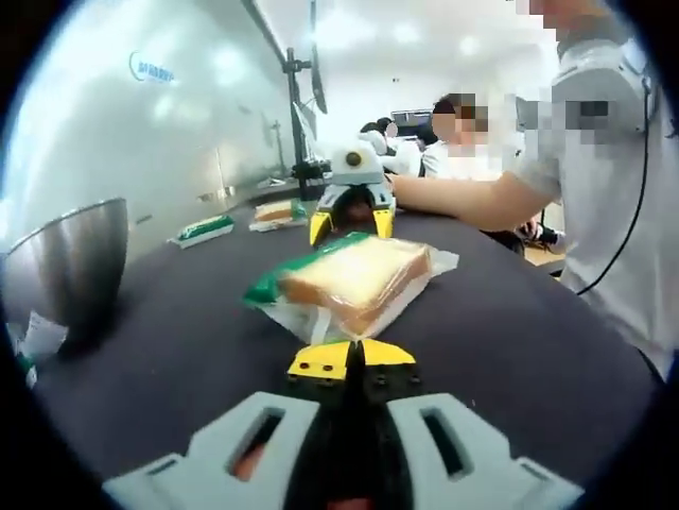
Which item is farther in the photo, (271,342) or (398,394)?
(271,342)

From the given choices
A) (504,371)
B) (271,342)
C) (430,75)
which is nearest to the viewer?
(504,371)

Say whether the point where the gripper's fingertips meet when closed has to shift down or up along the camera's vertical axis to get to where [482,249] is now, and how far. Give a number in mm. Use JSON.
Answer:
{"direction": "up", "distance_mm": 47}

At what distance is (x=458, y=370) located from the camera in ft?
0.326

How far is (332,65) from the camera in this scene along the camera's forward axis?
2.719 m

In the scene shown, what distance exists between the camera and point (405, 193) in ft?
1.331

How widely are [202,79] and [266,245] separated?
0.881 m

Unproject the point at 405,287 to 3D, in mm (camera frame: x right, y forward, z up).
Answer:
(43, 155, -30)

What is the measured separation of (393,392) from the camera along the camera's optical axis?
0.064m

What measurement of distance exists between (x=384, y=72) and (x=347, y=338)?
392.5 cm

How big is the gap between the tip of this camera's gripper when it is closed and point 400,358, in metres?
0.045

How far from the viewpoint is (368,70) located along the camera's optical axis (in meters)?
2.761

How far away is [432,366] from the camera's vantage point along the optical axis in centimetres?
10.7

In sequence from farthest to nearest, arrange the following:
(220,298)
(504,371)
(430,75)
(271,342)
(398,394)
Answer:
(430,75) → (220,298) → (271,342) → (504,371) → (398,394)

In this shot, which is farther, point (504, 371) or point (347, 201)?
point (347, 201)

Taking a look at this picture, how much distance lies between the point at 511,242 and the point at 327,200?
839 mm

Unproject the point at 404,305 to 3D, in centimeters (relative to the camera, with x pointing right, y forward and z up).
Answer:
(4.2, 15.5, -4.3)

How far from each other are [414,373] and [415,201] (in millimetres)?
367

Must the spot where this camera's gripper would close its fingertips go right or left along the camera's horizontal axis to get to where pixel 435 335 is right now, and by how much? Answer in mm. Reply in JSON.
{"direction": "right", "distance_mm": 61}

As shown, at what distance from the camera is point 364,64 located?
106.21 inches

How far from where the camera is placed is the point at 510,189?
0.286 meters

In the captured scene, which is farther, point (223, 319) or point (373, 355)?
point (223, 319)

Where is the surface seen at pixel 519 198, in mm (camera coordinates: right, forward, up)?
(279, 277, 77)

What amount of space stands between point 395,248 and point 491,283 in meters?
0.098

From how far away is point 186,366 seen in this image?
0.361ft

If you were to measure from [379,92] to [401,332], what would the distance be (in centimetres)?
378.1

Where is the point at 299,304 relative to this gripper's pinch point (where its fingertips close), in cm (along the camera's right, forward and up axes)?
(-2.8, 1.7, 1.3)
